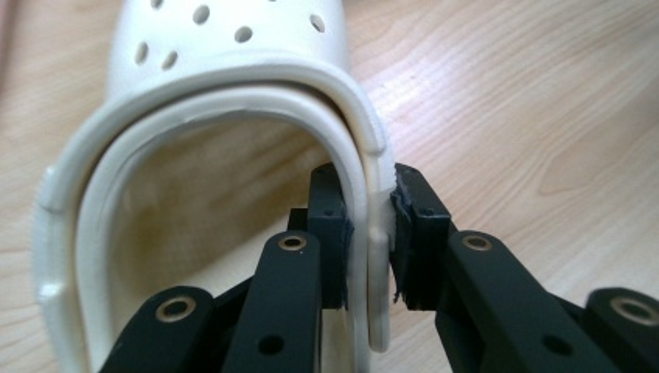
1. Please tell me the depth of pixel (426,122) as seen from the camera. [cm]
Pixel (426,122) sits about 18.9 centimeters away.
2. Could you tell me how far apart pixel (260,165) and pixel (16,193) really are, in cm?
Roughly 11.1 centimeters.
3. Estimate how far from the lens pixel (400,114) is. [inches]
Looks like 7.4 inches.
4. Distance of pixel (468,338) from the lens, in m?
I'd estimate 0.069 meters.
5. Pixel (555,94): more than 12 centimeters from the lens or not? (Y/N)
Y
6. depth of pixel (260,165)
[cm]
Around 17.1 centimeters.
